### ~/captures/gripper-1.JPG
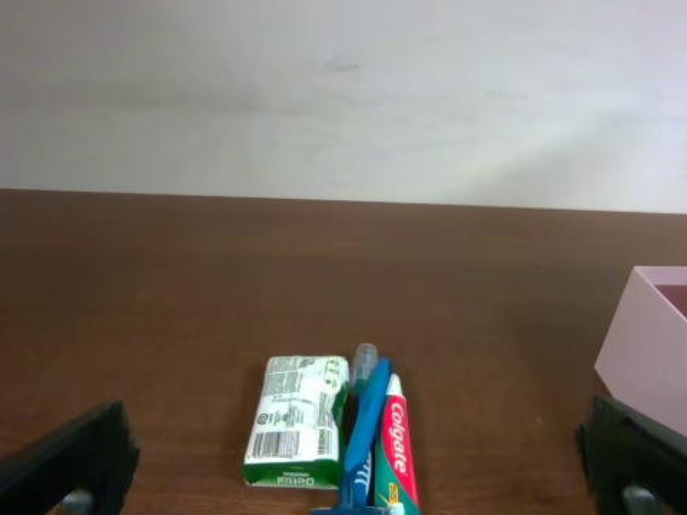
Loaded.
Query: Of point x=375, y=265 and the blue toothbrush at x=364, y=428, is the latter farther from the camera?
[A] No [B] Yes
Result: [A]
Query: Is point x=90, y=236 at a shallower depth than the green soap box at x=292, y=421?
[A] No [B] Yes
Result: [A]
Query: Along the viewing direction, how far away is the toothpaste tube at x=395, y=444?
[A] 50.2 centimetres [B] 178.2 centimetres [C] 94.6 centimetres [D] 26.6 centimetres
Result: [D]
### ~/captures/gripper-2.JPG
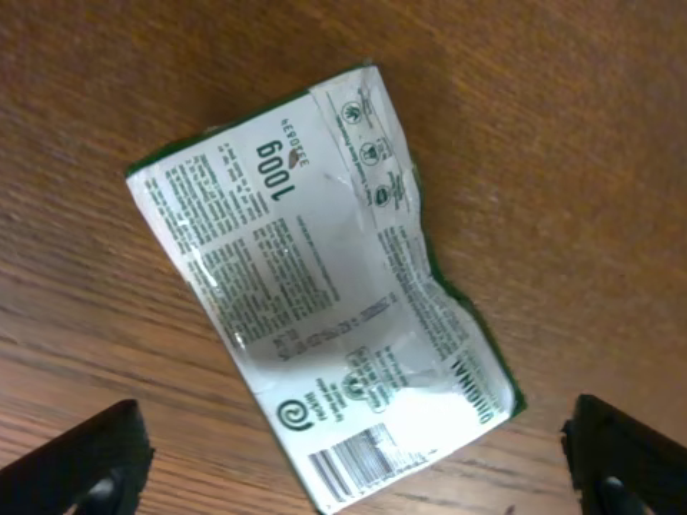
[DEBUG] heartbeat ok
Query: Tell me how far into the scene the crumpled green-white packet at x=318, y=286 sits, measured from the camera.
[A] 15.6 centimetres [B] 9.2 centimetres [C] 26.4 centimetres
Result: [B]
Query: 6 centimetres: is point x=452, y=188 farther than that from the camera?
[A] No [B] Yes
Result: [B]
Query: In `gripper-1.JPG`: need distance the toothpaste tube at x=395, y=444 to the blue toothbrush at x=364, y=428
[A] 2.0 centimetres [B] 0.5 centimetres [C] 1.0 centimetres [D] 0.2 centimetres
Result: [A]
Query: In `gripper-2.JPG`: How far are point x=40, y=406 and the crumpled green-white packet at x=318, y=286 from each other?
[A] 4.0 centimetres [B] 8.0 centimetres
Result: [B]
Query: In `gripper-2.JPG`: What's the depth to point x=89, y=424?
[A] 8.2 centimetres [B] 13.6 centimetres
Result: [A]
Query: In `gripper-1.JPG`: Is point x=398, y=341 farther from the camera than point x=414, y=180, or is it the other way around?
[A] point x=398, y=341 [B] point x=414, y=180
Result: [B]
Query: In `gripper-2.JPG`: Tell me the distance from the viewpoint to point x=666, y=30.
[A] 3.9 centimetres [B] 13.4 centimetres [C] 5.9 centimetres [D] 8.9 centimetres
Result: [B]
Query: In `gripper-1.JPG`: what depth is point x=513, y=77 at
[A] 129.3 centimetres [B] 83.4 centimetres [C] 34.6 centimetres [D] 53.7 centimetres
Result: [D]
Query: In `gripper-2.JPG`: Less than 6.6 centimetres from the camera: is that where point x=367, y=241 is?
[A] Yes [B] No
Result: [B]
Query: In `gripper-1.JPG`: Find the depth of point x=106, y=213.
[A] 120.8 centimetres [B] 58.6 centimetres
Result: [B]
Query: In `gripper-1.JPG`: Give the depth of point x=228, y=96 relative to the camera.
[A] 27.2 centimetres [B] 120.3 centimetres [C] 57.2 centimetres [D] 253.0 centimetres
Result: [C]
